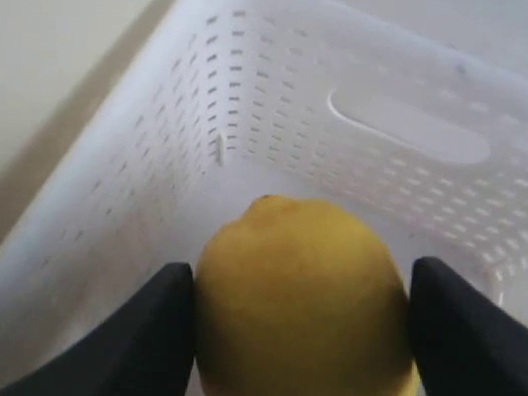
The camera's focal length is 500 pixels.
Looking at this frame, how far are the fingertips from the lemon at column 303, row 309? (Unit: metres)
0.017
